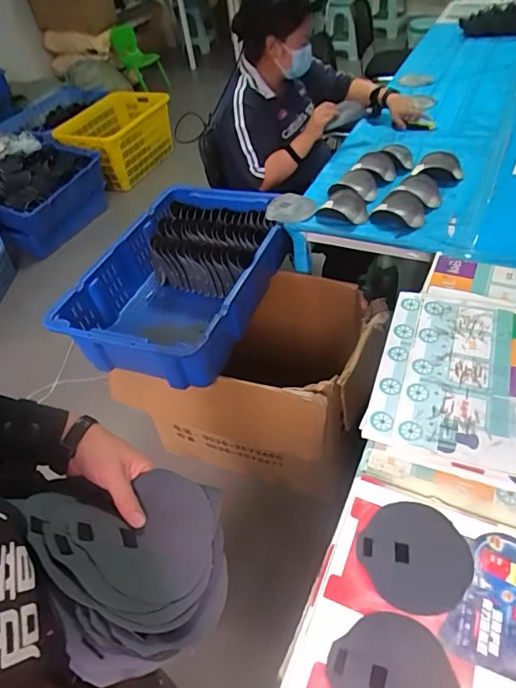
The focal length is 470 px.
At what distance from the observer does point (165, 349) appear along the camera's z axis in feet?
3.411

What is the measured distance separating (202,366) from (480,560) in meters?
0.657

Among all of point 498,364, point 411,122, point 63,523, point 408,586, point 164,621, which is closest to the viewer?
point 164,621

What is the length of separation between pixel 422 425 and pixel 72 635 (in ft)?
2.064

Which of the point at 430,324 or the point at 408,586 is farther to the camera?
the point at 430,324

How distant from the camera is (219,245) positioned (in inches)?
53.69

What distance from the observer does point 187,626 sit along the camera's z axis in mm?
427

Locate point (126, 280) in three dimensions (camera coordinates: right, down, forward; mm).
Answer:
(-406, -197, 1462)

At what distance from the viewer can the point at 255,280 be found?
1355 mm

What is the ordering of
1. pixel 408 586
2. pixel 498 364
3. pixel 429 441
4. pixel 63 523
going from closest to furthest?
pixel 63 523
pixel 408 586
pixel 429 441
pixel 498 364

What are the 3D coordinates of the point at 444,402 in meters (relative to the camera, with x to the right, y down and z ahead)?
(0.338, 0.105, 0.858)

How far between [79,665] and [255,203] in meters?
1.323

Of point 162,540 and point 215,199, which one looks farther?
point 215,199

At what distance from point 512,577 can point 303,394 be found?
56.7 centimetres

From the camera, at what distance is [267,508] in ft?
5.084

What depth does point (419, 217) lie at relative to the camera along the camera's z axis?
128.3 centimetres

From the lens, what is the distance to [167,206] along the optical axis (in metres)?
1.595

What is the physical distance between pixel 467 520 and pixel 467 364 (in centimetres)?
32.0

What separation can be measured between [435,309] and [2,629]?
939mm

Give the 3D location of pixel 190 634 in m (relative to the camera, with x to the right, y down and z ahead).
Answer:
(-0.060, 0.261, 0.426)

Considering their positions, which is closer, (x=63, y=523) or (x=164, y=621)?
(x=164, y=621)

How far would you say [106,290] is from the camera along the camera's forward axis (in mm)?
1373

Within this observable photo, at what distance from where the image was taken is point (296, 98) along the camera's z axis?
6.167 ft
